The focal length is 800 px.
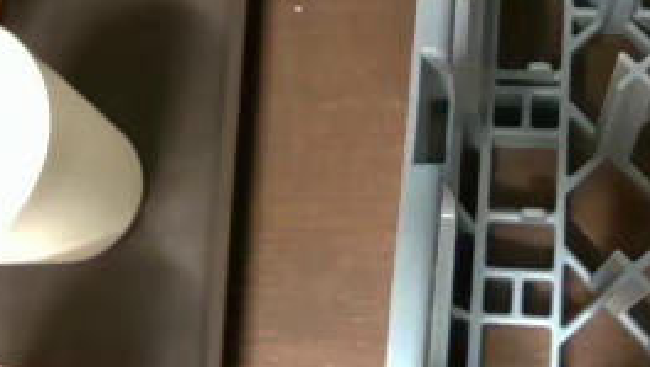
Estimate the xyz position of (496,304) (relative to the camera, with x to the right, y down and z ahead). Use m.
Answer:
(0.061, 0.043, 0.276)

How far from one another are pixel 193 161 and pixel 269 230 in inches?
1.64

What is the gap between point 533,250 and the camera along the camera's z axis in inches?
10.95

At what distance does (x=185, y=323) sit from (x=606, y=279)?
0.162m

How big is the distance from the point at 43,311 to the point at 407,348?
186 millimetres

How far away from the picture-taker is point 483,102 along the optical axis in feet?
0.923

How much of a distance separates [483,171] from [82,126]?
5.32 inches

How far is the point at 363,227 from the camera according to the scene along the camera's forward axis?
0.305 meters

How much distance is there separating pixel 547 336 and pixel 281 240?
10.7 cm

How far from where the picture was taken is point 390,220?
0.995ft

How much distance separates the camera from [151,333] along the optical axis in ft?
1.029

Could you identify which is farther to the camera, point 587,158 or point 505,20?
point 505,20

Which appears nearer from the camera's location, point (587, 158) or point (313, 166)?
point (587, 158)

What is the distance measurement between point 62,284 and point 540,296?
184 mm

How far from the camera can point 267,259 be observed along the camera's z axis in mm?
312

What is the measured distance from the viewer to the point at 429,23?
0.685 ft

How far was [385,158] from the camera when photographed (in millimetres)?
309

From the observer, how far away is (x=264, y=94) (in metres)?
0.328

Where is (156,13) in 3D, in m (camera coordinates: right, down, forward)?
(-0.067, -0.070, 0.345)

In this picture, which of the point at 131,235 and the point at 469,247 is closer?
the point at 469,247

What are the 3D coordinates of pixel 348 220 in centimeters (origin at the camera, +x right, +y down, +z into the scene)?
(1.0, 1.4, 30.7)
